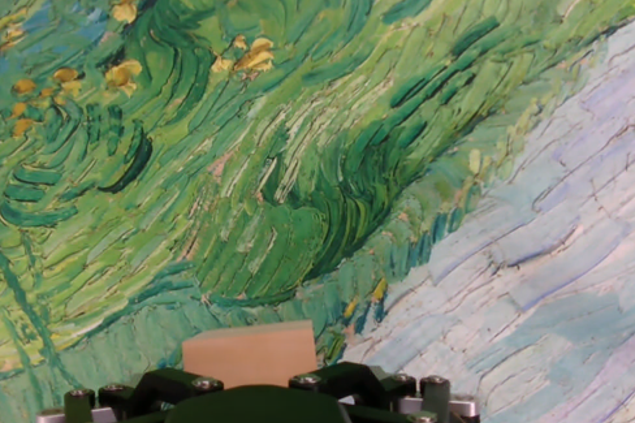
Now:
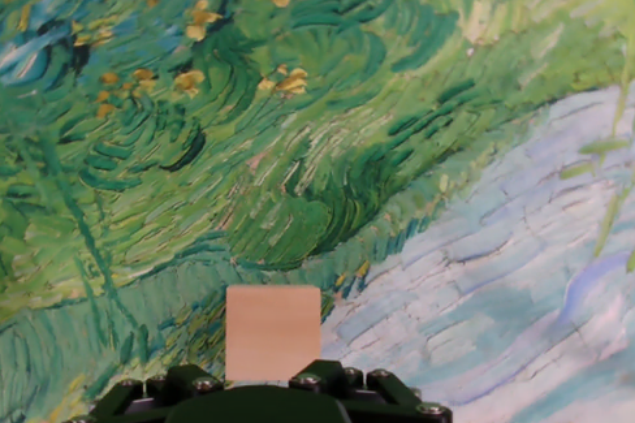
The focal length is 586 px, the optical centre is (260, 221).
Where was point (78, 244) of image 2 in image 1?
[6, 300]
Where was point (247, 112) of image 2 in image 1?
[202, 104]
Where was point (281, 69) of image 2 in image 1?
[239, 42]
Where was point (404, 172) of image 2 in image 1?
[418, 153]
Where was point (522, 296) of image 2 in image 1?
[606, 302]
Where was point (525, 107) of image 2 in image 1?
[572, 44]
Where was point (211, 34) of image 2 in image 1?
[144, 12]
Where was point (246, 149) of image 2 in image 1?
[206, 151]
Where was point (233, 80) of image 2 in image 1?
[179, 65]
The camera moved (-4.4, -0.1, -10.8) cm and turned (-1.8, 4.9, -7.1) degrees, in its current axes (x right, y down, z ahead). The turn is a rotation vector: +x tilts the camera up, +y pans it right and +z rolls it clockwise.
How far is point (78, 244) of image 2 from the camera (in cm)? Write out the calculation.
In image 1: (6, 300)
Lens distortion: small
With the camera's turn undone = (6, 300) rotated by (1.8, -4.9, 7.1) degrees = (-62, 248)
Shift in x = -62 - 78 = -140 px
Pixels from centre = -62 - 260 = -322 px
Depth = (focal length * move right - pixels from centre * move ahead) / shift = (586 * (-4.4) - (-322) * (-10.8)) / (-140) = (-2578.4 - 3477.6) / (-140) = -6056 / (-140) = 43.3 cm
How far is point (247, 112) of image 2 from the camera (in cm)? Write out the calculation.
In image 1: (202, 104)
Lens distortion: small
With the camera's turn undone = (202, 104) rotated by (1.8, -4.9, 7.1) degrees = (167, 74)
Shift in x = 167 - 247 = -80 px
Pixels from centre = 167 - 260 = -93 px
Depth = (focal length * move right - pixels from centre * move ahead) / shift = (586 * (-4.4) - (-93) * (-10.8)) / (-80) = (-2578.4 - 1004.4) / (-80) = -3582.8 / (-80) = 44.8 cm
